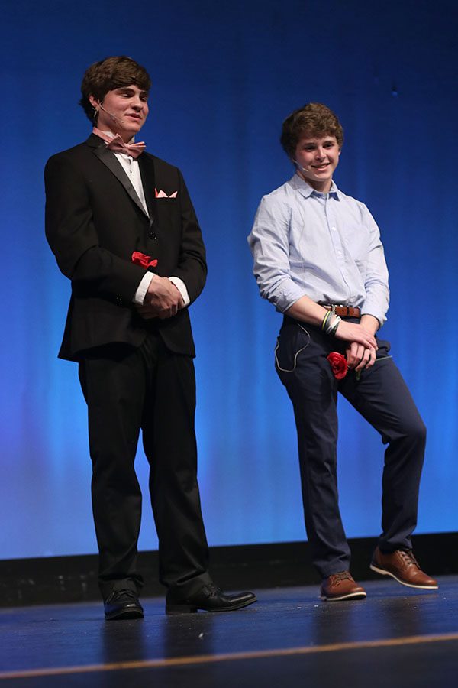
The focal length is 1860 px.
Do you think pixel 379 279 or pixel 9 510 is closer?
pixel 379 279

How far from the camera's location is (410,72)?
7.90 metres

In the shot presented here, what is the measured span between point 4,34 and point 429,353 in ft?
7.31

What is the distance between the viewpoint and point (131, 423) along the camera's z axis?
4.78 metres

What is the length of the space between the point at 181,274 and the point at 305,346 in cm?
51

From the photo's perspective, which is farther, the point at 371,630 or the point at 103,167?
the point at 103,167

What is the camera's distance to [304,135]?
18.3ft

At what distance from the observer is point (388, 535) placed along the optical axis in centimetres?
526

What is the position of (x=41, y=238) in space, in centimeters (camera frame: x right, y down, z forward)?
(-70, -40, 695)

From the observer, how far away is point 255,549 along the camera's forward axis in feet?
23.7

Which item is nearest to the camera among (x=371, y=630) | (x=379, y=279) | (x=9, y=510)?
(x=371, y=630)

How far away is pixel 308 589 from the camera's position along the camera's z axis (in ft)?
22.2

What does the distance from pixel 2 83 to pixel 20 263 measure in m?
0.67

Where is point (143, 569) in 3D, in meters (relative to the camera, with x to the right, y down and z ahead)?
(-0.32, 0.85, 6.99)

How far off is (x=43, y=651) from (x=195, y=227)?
209cm

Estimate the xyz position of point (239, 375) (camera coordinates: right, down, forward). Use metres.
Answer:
(0.04, 0.12, 7.30)

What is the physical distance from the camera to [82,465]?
6.89 m

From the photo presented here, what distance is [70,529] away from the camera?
22.5ft

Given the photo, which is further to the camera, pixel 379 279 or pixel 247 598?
pixel 379 279

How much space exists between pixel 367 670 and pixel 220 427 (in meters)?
4.63

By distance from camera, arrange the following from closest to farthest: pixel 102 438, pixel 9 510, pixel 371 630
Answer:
pixel 371 630
pixel 102 438
pixel 9 510

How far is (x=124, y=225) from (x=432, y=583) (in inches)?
51.9

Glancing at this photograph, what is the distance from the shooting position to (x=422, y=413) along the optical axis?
303 inches
